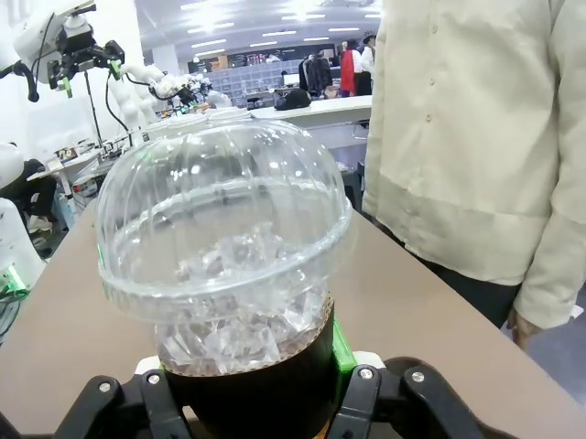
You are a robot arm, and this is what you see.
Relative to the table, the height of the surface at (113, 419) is 6.2 inches.
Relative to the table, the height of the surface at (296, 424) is 5.1 inches.
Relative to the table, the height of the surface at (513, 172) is 3.5 inches.
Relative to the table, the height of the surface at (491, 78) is 8.4 inches.
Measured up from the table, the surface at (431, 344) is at 0.0 inches.
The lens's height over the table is 9.4 inches.
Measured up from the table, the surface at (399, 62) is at 9.1 inches.
